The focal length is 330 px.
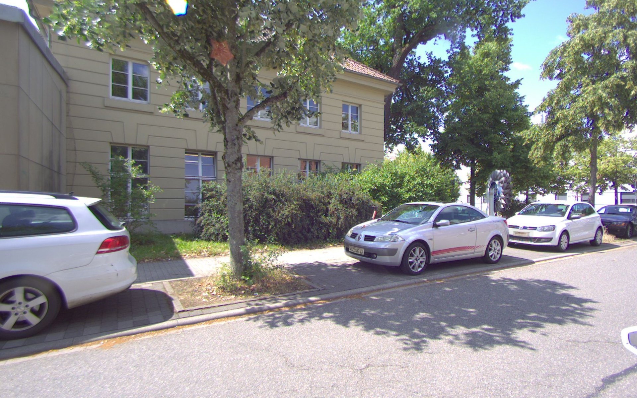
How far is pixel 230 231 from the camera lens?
5.27m

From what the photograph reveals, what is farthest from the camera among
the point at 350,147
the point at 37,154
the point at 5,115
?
the point at 350,147

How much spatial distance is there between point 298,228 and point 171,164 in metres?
6.49

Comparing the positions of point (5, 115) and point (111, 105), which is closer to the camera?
point (5, 115)

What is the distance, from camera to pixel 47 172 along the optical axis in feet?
28.7

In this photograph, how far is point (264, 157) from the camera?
17.7 meters

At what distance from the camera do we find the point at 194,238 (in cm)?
939

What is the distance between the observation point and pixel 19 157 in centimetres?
641

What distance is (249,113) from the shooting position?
5379 mm

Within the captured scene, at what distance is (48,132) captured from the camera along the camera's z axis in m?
8.88

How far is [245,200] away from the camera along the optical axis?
31.1 ft

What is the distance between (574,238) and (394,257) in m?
7.58

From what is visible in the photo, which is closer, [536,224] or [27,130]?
[27,130]

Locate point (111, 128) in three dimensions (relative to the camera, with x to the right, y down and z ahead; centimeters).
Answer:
(-764, -256, 1192)

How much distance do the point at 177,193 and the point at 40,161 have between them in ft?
17.3

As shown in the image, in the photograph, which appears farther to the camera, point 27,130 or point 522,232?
point 522,232

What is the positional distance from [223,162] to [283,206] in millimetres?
4269

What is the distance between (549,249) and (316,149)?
10.5 meters

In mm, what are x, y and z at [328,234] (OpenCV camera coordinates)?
(232, 989, 10233)

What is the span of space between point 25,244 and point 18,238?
93 millimetres

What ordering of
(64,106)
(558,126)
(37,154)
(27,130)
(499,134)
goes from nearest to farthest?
(27,130) < (37,154) < (64,106) < (558,126) < (499,134)

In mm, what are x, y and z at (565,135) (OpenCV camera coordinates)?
(9330, -2433, 12447)

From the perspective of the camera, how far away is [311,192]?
10.6 meters
